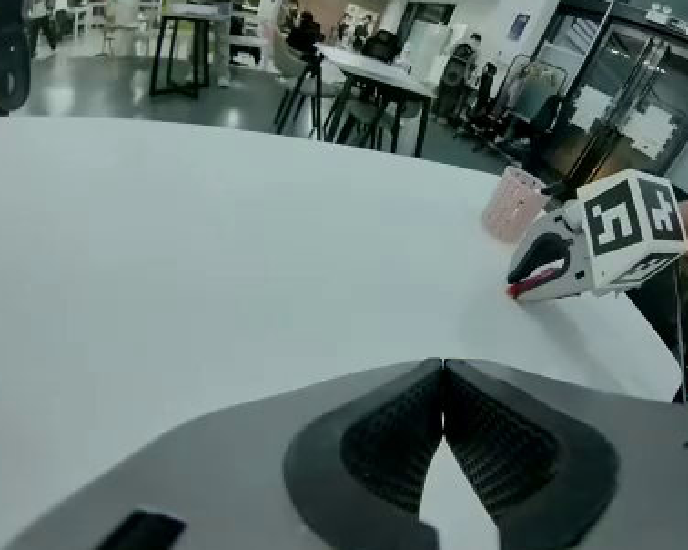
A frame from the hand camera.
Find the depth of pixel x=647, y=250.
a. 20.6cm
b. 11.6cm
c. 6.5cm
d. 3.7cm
b. 11.6cm
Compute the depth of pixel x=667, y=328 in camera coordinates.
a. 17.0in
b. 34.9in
a. 17.0in
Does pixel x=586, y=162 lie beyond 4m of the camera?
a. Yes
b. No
b. No
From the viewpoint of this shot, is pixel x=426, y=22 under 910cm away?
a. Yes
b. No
a. Yes
